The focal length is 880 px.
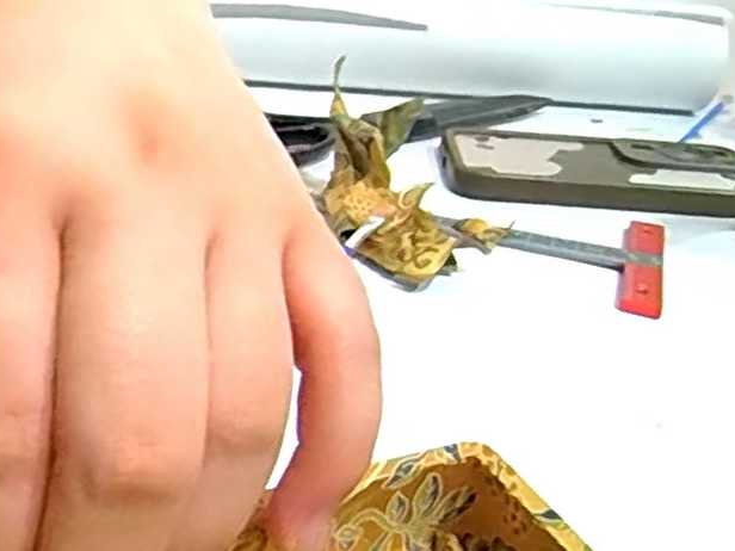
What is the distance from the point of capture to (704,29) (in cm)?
57.2

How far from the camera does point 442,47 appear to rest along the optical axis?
56.9 cm

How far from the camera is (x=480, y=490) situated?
0.199m

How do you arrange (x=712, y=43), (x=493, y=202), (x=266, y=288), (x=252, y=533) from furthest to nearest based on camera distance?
(x=712, y=43) > (x=493, y=202) > (x=252, y=533) > (x=266, y=288)

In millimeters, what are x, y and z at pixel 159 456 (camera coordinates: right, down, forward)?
(-30, 26, 125)

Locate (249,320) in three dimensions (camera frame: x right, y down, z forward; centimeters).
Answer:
(-1.9, 0.7, 14.6)

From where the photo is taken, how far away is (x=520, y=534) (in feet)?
0.619

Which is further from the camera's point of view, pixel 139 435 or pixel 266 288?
pixel 266 288

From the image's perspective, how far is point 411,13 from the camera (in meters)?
0.512

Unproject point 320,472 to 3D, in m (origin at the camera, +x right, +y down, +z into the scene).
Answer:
(-0.009, 0.036, 0.159)

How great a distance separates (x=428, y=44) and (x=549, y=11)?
0.254 ft

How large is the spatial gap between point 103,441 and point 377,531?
0.091 metres

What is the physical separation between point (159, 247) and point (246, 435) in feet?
0.108

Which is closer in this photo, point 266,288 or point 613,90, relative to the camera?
point 266,288

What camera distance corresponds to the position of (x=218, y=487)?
14.1 centimetres

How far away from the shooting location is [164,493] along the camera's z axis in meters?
0.129

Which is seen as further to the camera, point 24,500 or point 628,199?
point 628,199

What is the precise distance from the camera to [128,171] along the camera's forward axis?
0.446ft

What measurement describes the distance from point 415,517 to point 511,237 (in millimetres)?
196

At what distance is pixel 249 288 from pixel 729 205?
0.344 metres

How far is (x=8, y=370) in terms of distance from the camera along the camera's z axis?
0.128 m

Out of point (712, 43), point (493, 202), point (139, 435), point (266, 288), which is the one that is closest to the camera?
point (139, 435)

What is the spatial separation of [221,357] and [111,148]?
1.45 inches
